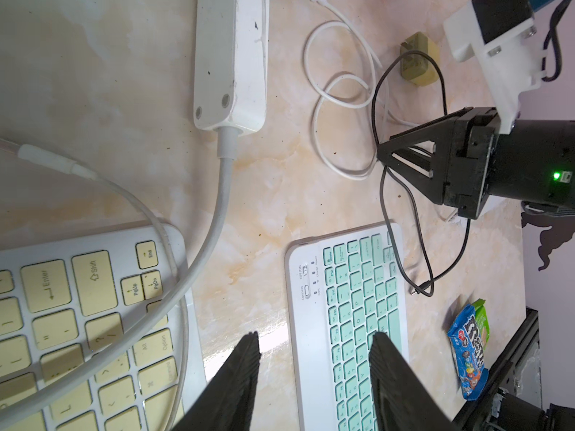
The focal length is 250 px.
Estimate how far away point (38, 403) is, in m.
0.11
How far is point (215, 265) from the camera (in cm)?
16.5
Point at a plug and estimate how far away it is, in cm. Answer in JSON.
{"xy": [229, 99], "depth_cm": 13.2}
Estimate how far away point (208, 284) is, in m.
0.16
